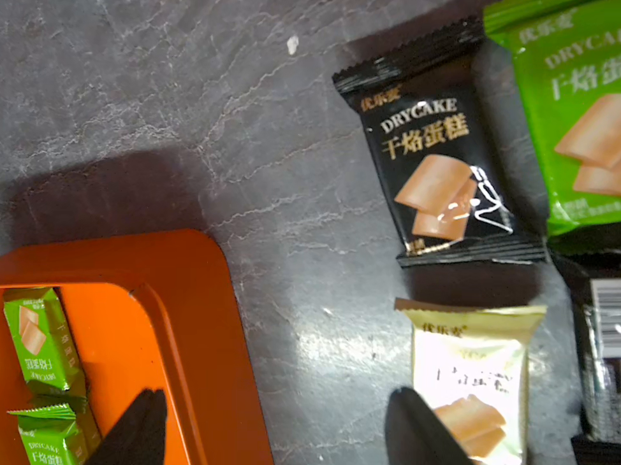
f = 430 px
Q1. distance gripper fingertips→the black packet seen at (412, 97) in centimetres? Digits only.
A1. 11.3

Q2. distance gripper fingertips→the shiny green cookie packet seen at (590, 35) in centimetres? Digits only.
A2. 14.1

Q3. distance gripper fingertips→the pale yellow packet seen at (471, 344) in centimetres? Digits only.
A3. 11.0

